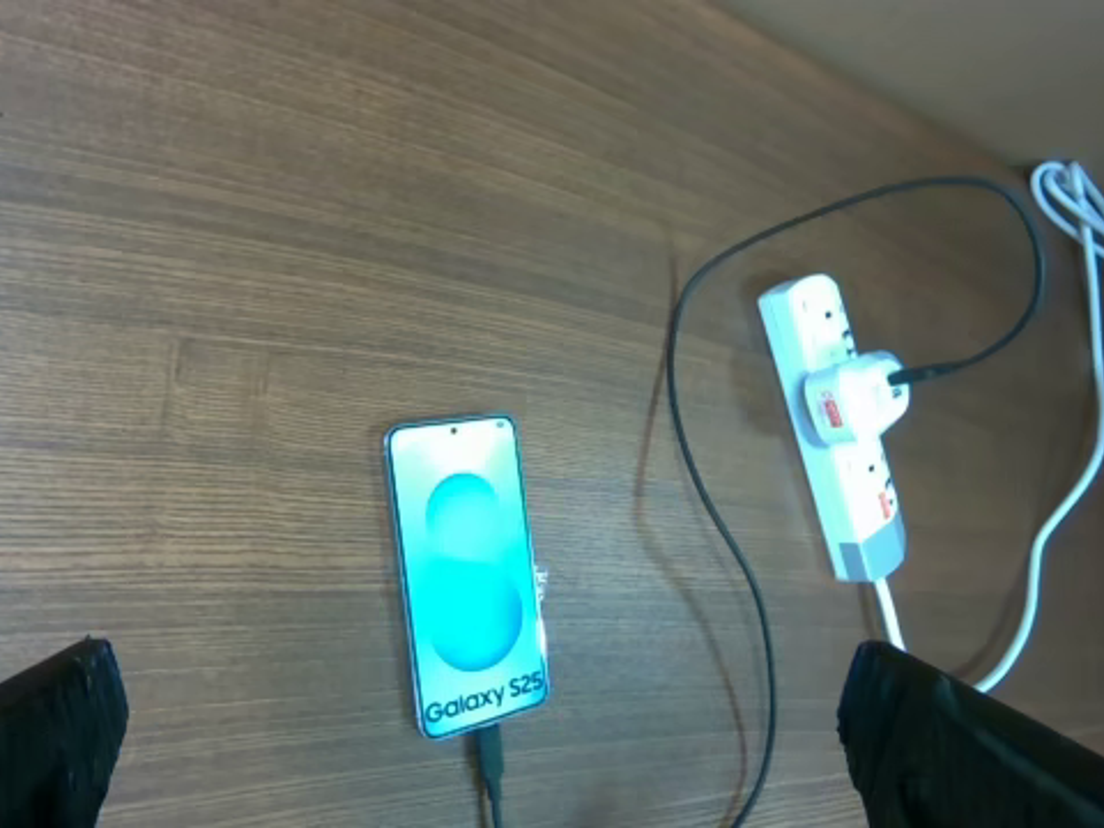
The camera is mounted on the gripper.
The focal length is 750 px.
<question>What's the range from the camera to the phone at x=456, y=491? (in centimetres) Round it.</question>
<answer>36cm</answer>
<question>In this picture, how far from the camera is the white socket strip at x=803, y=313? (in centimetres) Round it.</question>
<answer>48cm</answer>
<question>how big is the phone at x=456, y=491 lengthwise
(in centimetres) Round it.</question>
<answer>15cm</answer>
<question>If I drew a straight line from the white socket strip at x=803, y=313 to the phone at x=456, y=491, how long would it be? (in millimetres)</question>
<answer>271mm</answer>
